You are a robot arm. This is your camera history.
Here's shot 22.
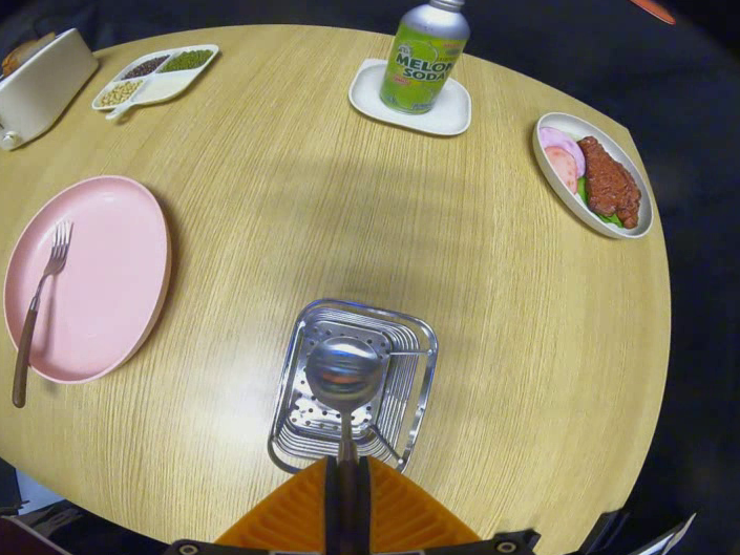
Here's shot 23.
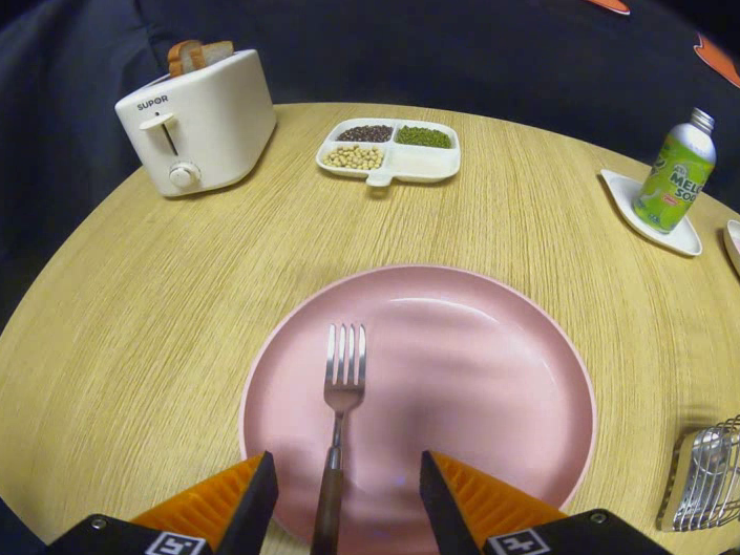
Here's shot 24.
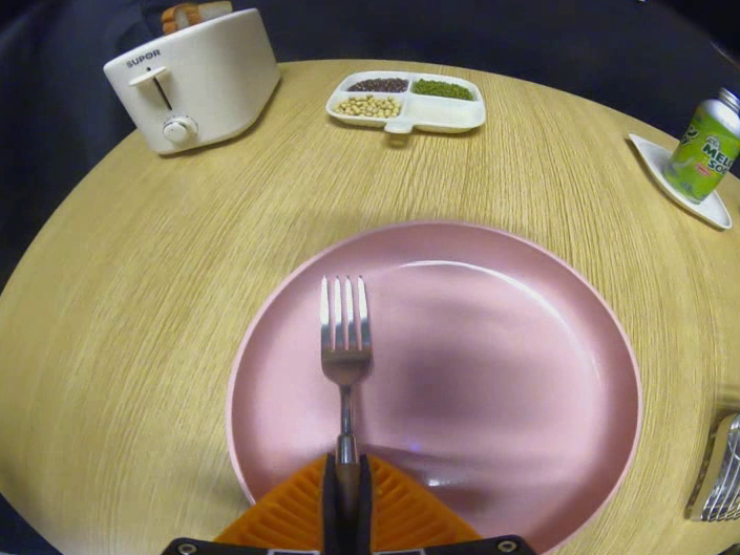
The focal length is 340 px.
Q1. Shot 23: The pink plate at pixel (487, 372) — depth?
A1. 19.9 centimetres.

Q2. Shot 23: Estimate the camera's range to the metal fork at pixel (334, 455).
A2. 14.6 centimetres.

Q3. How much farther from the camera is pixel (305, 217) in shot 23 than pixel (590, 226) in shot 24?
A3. 8.7 centimetres.

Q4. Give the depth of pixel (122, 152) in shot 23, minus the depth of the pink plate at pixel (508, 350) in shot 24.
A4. 49.8 centimetres.

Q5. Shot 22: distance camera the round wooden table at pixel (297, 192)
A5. 29.6 centimetres.

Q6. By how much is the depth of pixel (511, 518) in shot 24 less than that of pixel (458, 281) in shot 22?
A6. 17.7 centimetres.

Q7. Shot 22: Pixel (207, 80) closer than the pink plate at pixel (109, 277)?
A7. No.

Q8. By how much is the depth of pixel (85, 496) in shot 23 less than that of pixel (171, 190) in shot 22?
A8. 15.0 centimetres.

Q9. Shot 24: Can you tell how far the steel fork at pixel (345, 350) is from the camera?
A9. 16.1 centimetres.

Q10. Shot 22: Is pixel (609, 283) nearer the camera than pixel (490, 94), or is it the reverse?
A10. Pixel (609, 283).

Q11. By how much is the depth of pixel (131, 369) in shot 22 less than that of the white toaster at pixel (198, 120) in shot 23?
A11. 4.7 centimetres.

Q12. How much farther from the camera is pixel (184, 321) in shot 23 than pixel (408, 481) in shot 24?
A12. 13.1 centimetres.

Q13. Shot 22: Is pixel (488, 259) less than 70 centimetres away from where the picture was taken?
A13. Yes.

